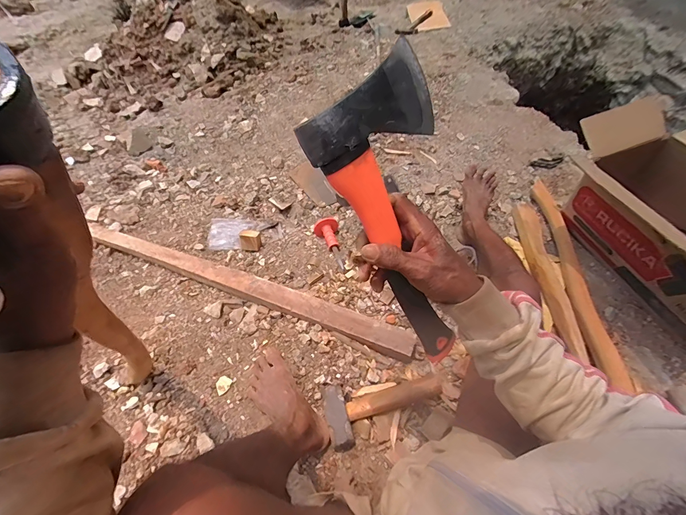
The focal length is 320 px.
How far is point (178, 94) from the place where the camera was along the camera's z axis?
156.1cm

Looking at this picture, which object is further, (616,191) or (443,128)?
(443,128)

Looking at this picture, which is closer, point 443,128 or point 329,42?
point 443,128

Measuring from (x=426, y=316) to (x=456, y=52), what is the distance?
1.58 meters

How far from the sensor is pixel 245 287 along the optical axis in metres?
0.83

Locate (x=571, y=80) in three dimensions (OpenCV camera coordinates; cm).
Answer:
(132.2, -102.7, 187.8)

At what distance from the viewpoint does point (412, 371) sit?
0.74m

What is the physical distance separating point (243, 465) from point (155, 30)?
2.13m

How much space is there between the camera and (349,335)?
76.2 centimetres

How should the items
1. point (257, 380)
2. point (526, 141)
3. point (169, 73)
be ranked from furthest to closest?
point (169, 73) → point (526, 141) → point (257, 380)

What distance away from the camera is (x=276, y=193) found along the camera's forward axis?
3.663ft

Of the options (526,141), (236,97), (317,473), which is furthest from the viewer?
(236,97)

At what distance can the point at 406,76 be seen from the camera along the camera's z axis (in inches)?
11.51

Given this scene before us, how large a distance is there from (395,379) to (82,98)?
2.06 meters

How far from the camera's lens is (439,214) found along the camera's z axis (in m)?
1.05

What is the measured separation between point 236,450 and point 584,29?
91.17 inches

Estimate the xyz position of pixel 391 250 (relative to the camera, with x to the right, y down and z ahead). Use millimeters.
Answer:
(49, -7, 330)

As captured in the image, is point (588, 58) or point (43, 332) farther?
point (588, 58)

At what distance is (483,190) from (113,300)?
1.07 m

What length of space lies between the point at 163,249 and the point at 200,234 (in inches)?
4.71

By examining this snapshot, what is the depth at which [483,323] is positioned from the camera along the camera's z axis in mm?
356

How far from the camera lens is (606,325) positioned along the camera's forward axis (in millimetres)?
826

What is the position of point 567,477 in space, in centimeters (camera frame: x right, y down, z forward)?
(17.3, 17.0, 25.0)
